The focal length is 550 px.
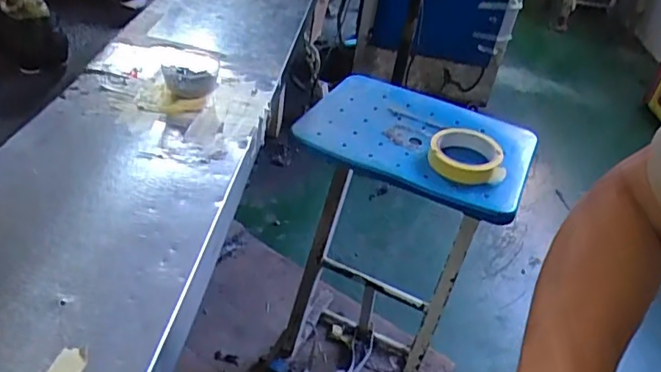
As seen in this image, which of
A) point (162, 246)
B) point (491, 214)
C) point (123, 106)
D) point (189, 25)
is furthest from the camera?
point (189, 25)

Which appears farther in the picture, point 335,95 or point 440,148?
point 335,95

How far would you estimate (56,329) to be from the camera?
0.371m

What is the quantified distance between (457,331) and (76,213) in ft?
3.462

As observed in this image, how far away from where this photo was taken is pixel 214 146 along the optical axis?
56.3 cm

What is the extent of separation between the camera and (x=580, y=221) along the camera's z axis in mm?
442

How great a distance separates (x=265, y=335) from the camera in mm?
1074

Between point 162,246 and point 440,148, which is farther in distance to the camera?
point 440,148

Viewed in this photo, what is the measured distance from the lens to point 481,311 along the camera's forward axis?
4.557ft

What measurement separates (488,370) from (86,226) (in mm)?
1044

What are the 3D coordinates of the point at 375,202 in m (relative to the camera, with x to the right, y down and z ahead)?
(0.138, 0.050, 1.680)

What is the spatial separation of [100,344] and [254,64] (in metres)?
0.453

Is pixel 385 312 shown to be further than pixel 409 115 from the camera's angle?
Yes

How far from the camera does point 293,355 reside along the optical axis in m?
1.065

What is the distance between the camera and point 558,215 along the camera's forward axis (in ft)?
5.741

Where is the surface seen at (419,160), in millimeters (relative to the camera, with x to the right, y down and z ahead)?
(123, -35, 762)

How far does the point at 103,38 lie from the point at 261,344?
2.017ft

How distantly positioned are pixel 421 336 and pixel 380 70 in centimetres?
130.9

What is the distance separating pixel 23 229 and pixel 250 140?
0.762 ft

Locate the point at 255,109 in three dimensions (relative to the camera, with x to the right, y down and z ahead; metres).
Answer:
(-0.086, -0.088, 0.633)

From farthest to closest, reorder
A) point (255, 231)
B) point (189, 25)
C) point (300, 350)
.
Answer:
1. point (255, 231)
2. point (300, 350)
3. point (189, 25)

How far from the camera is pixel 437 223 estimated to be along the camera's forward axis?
1.758 metres

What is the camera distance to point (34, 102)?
62.9cm
